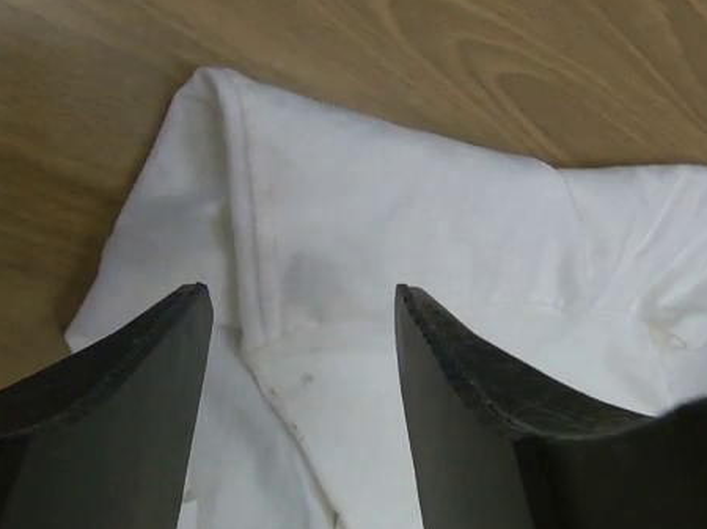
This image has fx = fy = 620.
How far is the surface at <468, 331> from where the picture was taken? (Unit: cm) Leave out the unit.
11.2
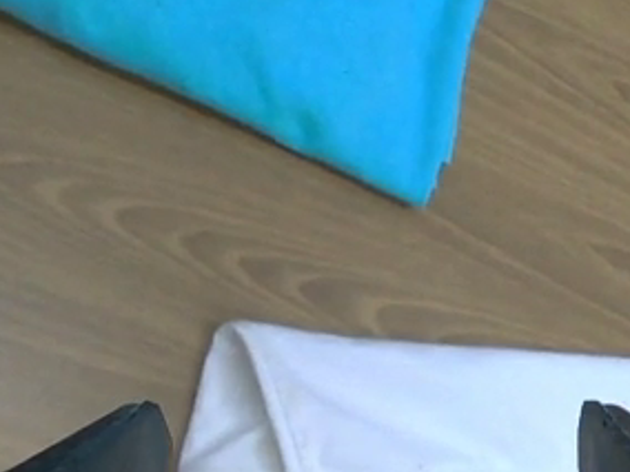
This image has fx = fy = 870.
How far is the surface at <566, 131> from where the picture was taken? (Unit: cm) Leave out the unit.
43.4
